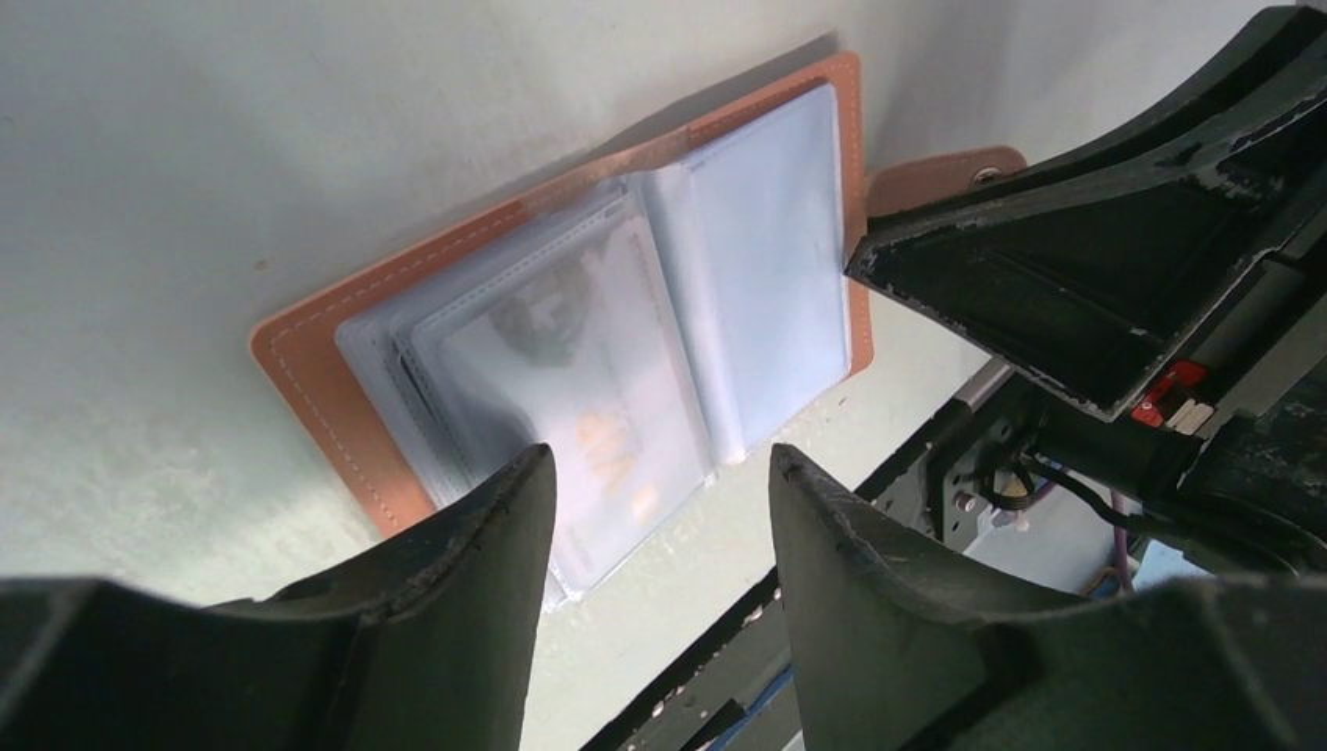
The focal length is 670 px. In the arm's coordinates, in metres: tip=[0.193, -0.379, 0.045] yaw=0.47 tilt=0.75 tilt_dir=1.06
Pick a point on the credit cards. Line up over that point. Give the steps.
Credit cards: at (603, 413)
Spot straight below the gripper: (606, 419)
Gap right in the image ≈ 0.000 m
Gap up in the image ≈ 0.002 m
Image right, in the arm's axes = (cos(yaw), sin(yaw)) = (cos(0.47), sin(0.47)) = (0.892, 0.453)
Image up, in the arm's axes = (-sin(yaw), cos(yaw)) = (-0.453, 0.892)
Move = gap right × image right + gap up × image up = 0.000 × (0.892, 0.453) + 0.002 × (-0.453, 0.892) = (-0.001, 0.002) m
Target = tip + move = (0.193, -0.379) + (-0.001, 0.002) = (0.192, -0.377) m
Length of the move = √((-0.001)² + 0.002²) = 0.002 m
Lined up before moving (within 0.02 m)? 0.002 < 0.02, so yes
